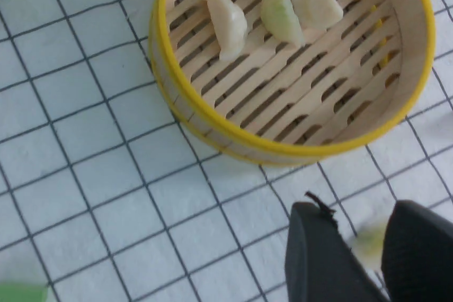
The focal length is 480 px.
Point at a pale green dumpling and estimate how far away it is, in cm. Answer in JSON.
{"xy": [279, 17], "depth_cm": 39.3}
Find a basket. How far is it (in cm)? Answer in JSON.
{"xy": [286, 106], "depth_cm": 40.0}
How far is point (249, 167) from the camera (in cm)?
40.4
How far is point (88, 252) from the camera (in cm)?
37.0
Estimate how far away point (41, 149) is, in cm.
38.2
